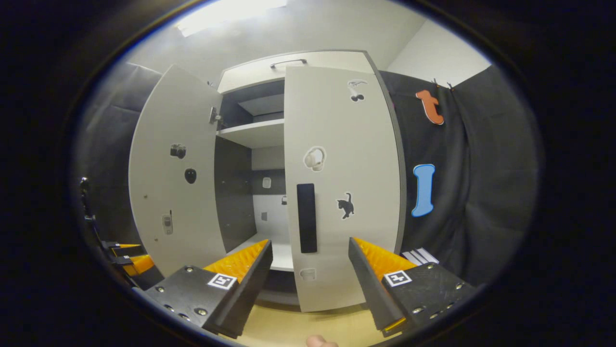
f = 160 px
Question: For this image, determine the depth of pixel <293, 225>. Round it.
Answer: 31 cm

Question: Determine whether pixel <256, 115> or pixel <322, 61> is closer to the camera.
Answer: pixel <322, 61>

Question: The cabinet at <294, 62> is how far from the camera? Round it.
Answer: 35 cm

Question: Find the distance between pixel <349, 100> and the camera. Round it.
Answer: 31 cm

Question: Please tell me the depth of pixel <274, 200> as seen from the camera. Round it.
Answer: 65 cm

